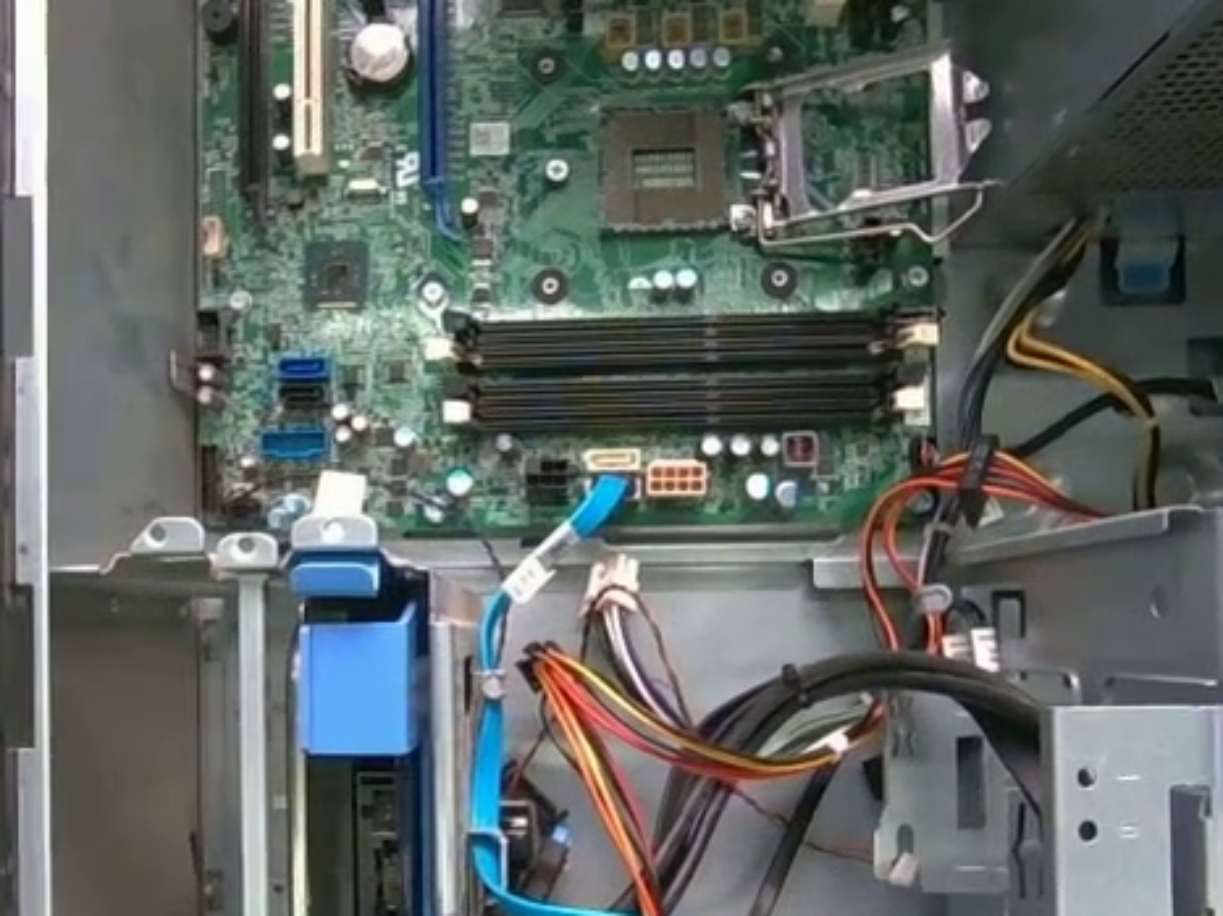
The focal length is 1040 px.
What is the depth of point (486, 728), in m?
0.284
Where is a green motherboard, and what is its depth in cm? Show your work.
Location: (486, 284)
Endpoints: (200, 251), (930, 251)
Size in pixels = 930 - 200 = 730 px
Real size ~ 23.9 cm
Distance from the camera = focal length * real size / size in pixels = 1040 * 23.9 / 730 = 34.0 cm
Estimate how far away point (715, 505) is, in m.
0.339
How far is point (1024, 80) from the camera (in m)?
0.286
